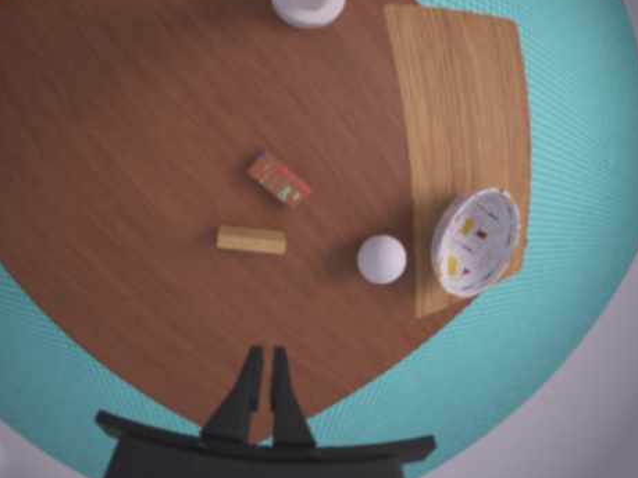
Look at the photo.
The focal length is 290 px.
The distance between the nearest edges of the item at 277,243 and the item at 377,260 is 10.4 cm.
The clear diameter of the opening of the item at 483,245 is 16.7 cm.
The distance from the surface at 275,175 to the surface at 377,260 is 16.6 cm.
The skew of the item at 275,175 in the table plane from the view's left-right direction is 43 degrees.
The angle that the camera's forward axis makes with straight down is 26 degrees.
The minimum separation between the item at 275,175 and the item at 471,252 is 18.4 cm.
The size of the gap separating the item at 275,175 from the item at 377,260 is 10.4 cm.
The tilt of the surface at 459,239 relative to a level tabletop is 2 degrees.
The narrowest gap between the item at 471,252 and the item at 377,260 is 4.3 cm.
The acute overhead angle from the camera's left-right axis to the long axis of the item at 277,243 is 11 degrees.
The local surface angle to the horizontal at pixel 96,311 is 0 degrees.
